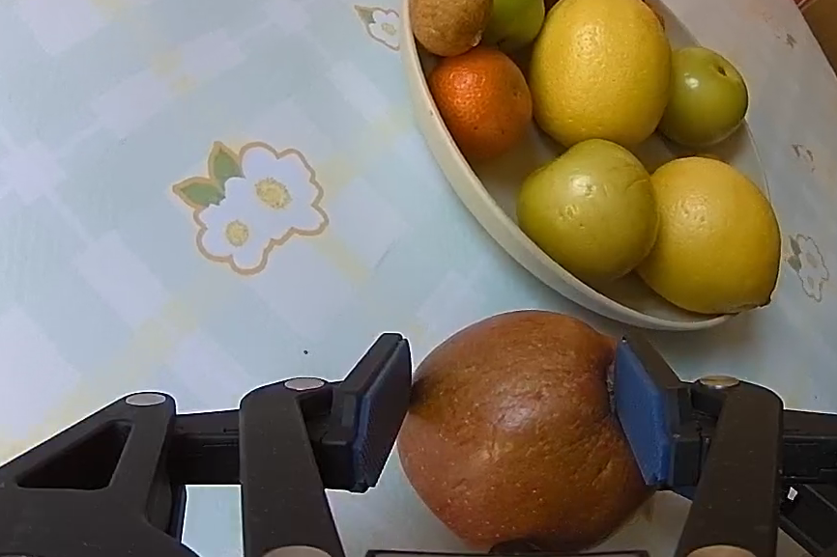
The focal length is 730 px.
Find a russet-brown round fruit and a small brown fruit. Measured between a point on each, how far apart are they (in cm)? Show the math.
Russet-brown round fruit: at (514, 449), depth ≈ 13.6 cm
Small brown fruit: at (450, 0), depth ≈ 21.6 cm
Difference across the image ≈ 10.9 cm
Depth difference = 21.6 - 13.6 = 8.0 cm
Straight-line distance = √(difference across the image² + depth difference²) = √(10.9² + 8.0²) = 13.5 cm
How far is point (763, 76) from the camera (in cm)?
46.9
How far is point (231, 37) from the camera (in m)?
0.215
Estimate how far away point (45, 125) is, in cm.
16.2
